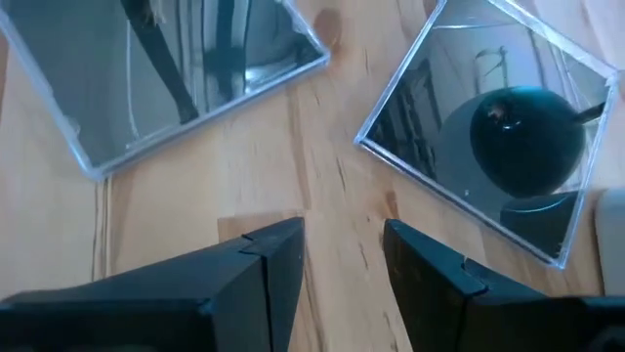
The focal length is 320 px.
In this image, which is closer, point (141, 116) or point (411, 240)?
point (411, 240)

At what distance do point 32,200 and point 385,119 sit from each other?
164 millimetres

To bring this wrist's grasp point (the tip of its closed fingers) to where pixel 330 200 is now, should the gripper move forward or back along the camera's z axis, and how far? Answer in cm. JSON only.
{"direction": "forward", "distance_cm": 4.2}

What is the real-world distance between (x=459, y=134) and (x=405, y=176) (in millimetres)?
42

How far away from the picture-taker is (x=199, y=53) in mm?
157

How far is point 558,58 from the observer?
0.655ft

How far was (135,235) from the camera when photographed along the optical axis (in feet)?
0.437

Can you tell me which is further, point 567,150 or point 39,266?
point 567,150

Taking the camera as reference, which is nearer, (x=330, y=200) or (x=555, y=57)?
(x=330, y=200)

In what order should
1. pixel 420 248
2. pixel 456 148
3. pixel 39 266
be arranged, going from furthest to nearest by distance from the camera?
pixel 456 148, pixel 39 266, pixel 420 248

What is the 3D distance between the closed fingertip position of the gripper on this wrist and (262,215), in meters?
0.049

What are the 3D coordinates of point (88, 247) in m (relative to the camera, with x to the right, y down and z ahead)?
(-0.095, 0.029, 0.129)

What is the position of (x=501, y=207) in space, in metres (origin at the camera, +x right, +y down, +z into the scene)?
(0.098, 0.016, 0.165)

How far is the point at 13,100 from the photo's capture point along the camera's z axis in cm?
13.9

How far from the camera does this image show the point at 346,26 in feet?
0.586

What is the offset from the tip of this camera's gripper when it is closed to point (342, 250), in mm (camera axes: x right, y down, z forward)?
(1, 16, 37)

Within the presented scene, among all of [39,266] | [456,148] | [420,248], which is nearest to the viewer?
[420,248]

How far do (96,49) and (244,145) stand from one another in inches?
3.33

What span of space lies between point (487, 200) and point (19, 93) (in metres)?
0.230

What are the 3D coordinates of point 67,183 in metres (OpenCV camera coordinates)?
(-0.107, 0.003, 0.134)

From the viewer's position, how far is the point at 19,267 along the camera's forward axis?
0.123 m

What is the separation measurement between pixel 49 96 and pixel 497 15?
254 mm

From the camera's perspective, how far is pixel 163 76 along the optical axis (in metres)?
0.151

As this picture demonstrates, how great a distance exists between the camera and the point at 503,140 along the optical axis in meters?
0.173

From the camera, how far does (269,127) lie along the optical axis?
0.155 m

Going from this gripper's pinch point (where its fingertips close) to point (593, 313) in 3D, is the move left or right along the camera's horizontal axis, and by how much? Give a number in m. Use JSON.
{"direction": "right", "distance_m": 0.020}
